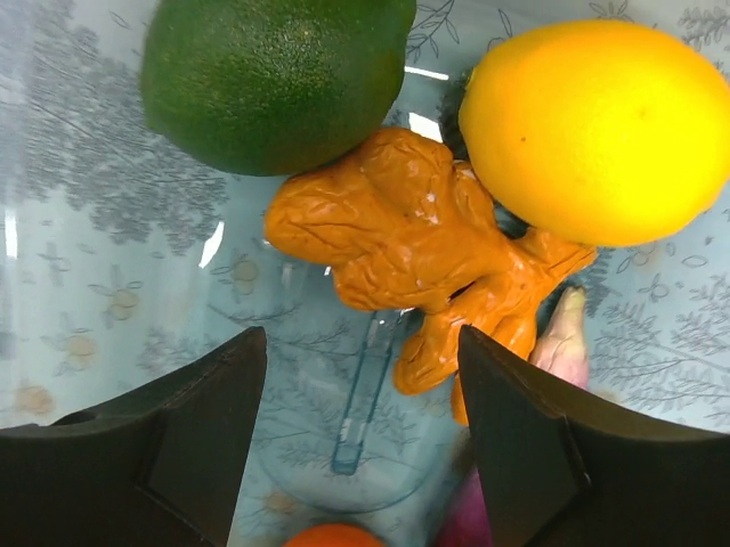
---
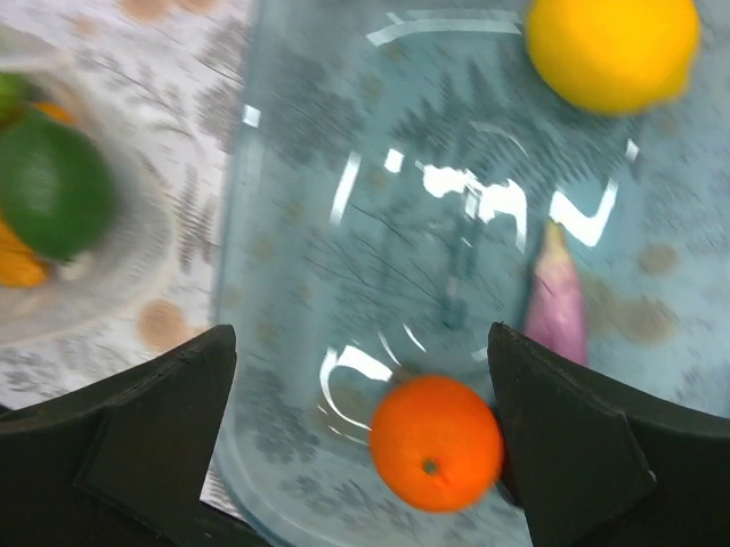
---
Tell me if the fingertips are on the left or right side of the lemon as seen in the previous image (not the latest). left
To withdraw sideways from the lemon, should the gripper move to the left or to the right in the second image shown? left
